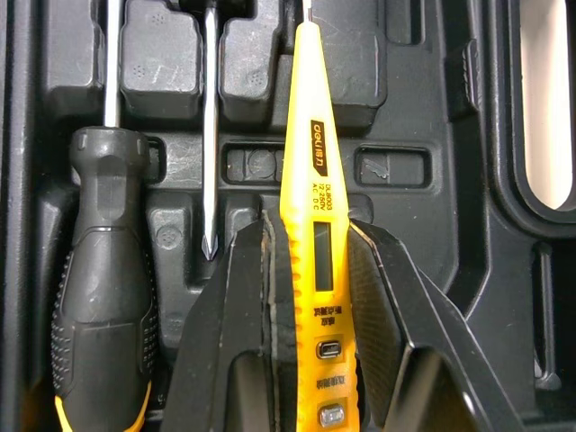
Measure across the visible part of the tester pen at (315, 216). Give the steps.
Real size ≈ 1.8 cm
Endpoints: (281, 219), (348, 215)
Apparent size = √((348 − 281)² + (219 − 215)²) = 67 px
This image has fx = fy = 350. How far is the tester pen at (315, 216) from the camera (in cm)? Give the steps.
Distance from the camera = focal length × real size / apparent size = 350 × 1.8 / 67 = 9.4 cm
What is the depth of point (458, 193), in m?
0.122
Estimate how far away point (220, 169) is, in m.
0.111
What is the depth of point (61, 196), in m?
0.096
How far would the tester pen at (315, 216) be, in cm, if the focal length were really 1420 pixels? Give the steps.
Distance from the camera = focal length × real size / apparent size = 1420 × 1.8 / 67 = 38.1 cm
